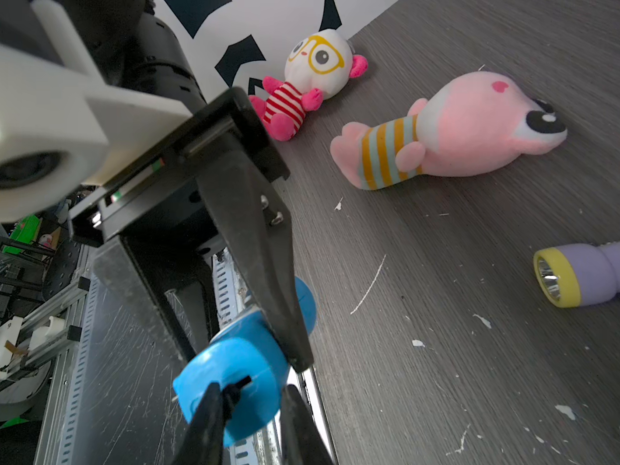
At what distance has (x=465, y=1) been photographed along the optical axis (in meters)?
0.491

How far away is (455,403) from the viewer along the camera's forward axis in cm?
29.0

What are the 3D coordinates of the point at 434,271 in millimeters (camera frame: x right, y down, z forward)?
(129, 39, 345)

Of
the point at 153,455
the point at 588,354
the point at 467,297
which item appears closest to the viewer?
the point at 588,354

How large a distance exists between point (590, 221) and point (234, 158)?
1.118 ft

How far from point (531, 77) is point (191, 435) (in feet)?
1.583

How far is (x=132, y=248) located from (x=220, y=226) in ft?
0.155

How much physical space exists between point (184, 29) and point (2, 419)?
118.0cm

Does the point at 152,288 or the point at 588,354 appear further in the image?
the point at 588,354

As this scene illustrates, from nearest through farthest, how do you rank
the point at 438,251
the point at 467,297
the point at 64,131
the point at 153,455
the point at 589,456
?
the point at 64,131 → the point at 589,456 → the point at 467,297 → the point at 438,251 → the point at 153,455

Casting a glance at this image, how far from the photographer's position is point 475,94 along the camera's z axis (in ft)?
1.010

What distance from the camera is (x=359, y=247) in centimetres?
39.4

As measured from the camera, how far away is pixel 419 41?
0.498 metres

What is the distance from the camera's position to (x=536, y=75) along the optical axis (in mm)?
393

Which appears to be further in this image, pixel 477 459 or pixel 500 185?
pixel 500 185

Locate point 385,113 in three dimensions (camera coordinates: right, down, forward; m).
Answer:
(0.108, -0.167, 0.468)

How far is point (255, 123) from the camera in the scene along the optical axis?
0.421 feet

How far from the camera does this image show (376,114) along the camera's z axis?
1.562 feet

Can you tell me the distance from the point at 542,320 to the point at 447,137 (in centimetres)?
17.2

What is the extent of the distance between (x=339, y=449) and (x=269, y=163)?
0.947 feet

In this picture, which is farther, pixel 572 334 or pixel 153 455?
pixel 153 455

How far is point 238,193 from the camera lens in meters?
0.110

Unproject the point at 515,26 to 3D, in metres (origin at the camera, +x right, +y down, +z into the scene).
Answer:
(0.261, -0.252, 0.435)
